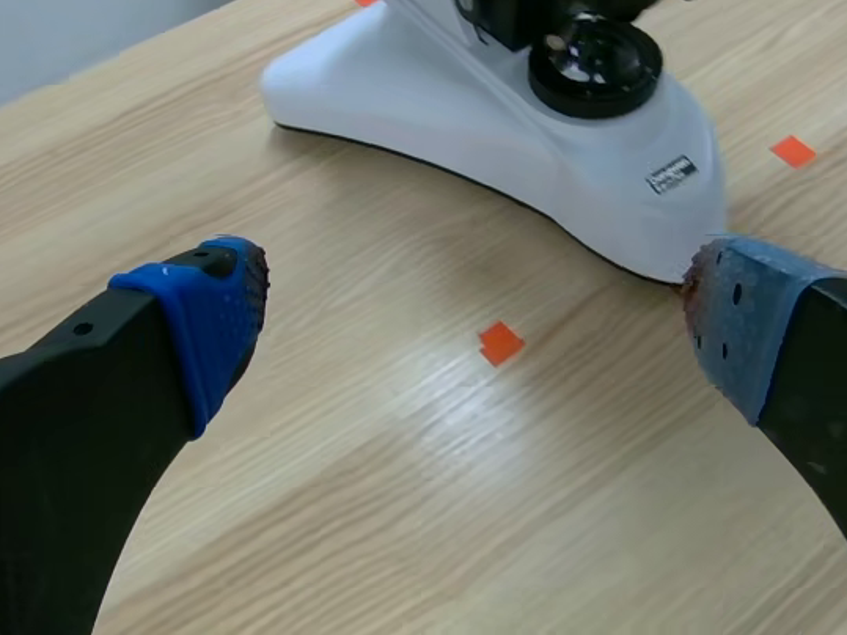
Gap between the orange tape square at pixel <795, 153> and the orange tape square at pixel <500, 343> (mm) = 195
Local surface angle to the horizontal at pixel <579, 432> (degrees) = 0
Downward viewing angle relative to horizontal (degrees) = 60
